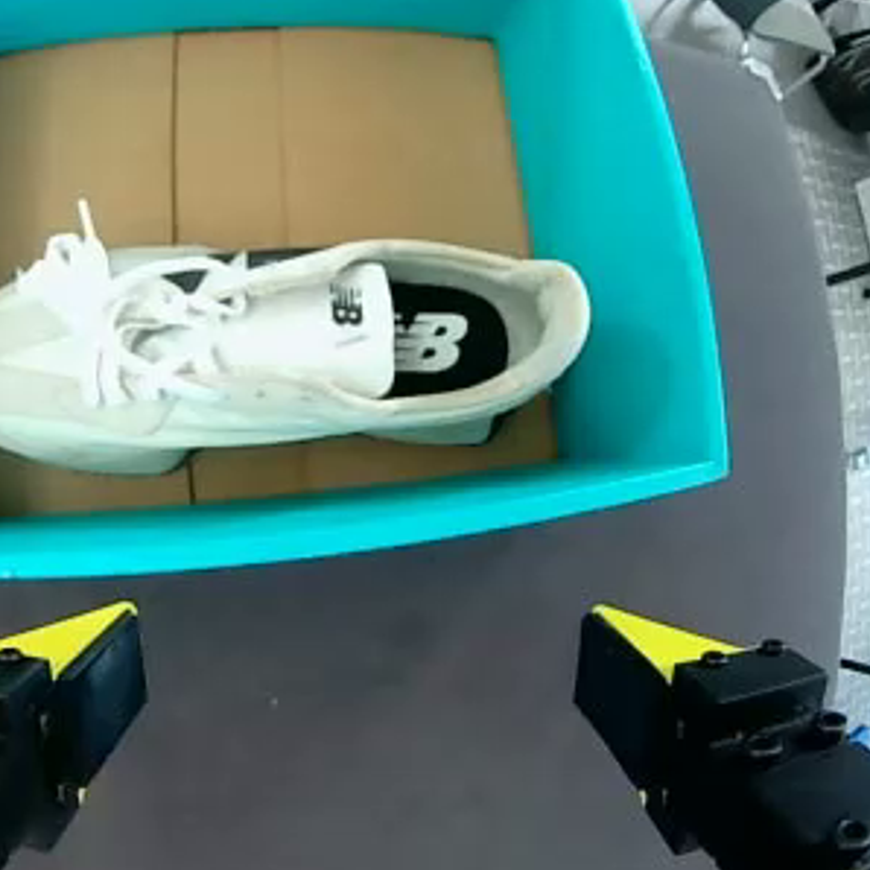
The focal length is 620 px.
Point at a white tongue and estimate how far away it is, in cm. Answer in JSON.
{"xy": [319, 331], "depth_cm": 22.7}
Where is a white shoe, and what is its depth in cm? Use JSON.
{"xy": [112, 363], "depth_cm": 22.3}
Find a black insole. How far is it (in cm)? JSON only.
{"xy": [451, 334], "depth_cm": 27.6}
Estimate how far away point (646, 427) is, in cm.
26.9
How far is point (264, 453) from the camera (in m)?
0.319
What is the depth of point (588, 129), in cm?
28.6
